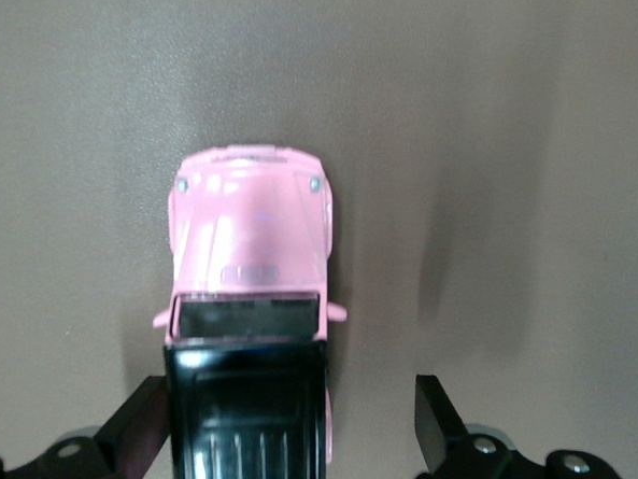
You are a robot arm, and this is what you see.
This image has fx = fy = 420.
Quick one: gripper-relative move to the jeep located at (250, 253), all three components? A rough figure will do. left by 1 centimeter, up by 6 centimeters, back by 3 centimeters
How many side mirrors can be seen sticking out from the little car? There are two side mirrors.
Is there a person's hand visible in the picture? No
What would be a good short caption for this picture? Toy vehicle between gripper fingers
